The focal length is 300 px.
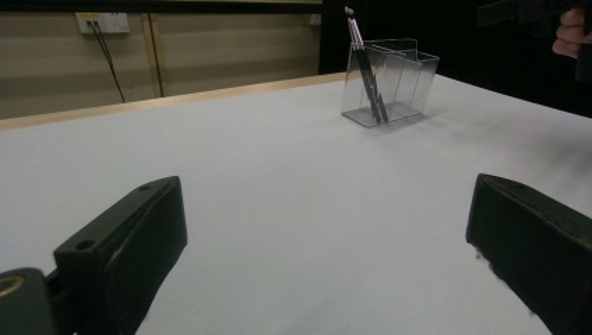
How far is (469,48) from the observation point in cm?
98.2

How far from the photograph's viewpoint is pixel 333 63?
144.2cm

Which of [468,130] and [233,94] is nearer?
[468,130]

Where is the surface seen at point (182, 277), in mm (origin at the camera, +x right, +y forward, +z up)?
(-73, 192, -69)

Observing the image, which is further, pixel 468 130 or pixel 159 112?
pixel 468 130

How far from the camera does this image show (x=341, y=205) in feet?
0.872

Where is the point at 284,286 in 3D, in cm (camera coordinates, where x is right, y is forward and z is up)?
(-0.8, 19.2, -7.5)

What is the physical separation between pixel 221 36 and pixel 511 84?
1227mm

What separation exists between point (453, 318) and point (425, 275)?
0.032 meters

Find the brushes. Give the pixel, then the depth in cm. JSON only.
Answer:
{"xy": [366, 66], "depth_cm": 38.2}

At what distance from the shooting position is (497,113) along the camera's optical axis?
494mm

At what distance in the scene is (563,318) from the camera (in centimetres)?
6.5

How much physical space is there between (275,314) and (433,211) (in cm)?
17.0

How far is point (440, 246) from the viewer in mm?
232

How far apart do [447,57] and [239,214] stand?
3.537ft

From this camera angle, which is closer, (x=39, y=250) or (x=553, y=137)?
(x=39, y=250)

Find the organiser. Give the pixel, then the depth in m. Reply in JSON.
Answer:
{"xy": [391, 87], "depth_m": 0.393}

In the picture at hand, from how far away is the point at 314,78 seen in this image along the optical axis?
64.9cm

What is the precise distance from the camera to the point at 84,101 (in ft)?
4.077
